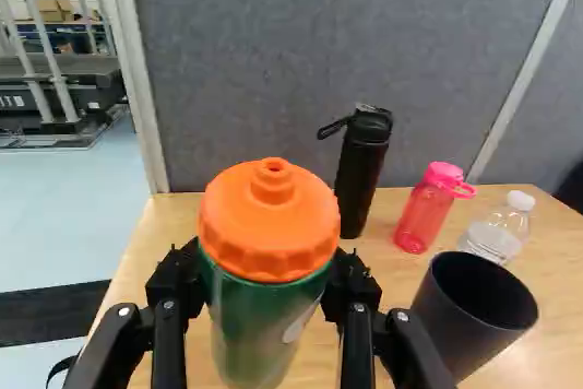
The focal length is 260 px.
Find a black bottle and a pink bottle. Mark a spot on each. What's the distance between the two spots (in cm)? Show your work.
Black bottle: pixel (366, 141), depth ≈ 41.3 cm
Pink bottle: pixel (443, 183), depth ≈ 42.0 cm
Difference across the image ≈ 14.5 cm
Depth difference = 42.0 − 41.3 = 0.7 cm
Total distance = √(difference across the image² + depth difference²) = √(14.5² + 0.7²) = 14.5 cm
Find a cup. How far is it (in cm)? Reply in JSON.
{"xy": [473, 305], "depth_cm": 29.0}
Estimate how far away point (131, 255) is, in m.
0.466
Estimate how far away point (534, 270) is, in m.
0.473
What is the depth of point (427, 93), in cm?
59.4
